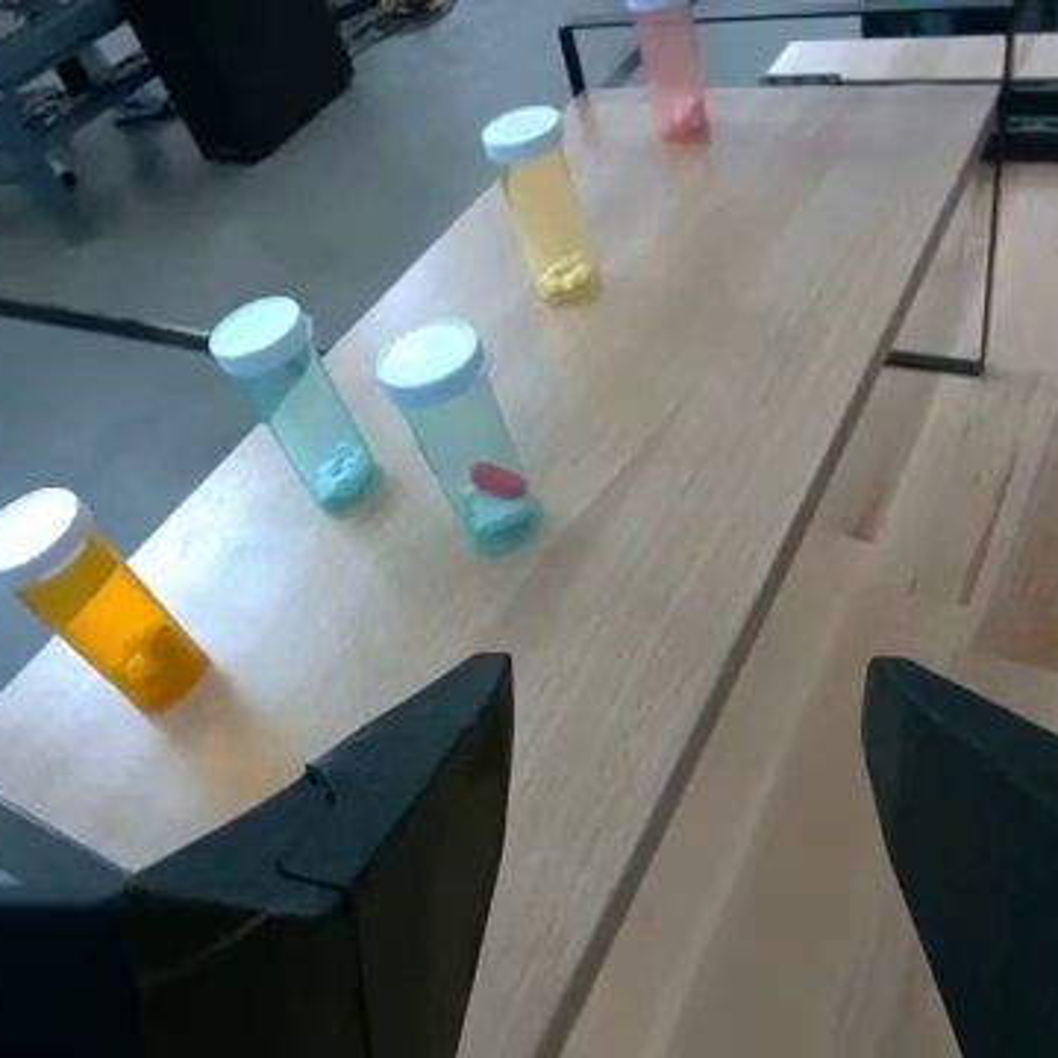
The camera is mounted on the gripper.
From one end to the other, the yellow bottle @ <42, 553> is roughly 65 mm.
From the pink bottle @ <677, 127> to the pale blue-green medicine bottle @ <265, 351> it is 231 mm.
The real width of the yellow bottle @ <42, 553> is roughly 23 mm.
